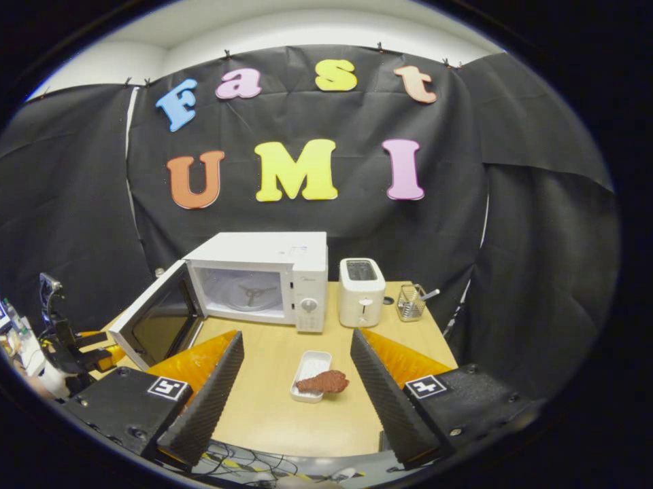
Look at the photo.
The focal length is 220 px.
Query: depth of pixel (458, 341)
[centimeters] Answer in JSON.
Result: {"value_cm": 104.7}
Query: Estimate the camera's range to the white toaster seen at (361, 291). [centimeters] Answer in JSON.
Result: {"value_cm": 58.7}
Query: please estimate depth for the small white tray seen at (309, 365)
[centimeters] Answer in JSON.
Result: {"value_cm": 46.8}
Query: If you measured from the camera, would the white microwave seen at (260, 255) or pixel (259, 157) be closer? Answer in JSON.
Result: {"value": "white microwave seen at (260, 255)"}
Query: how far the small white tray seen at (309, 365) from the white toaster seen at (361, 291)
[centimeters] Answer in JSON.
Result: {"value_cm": 26.7}
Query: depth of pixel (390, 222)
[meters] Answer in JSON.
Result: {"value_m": 0.949}
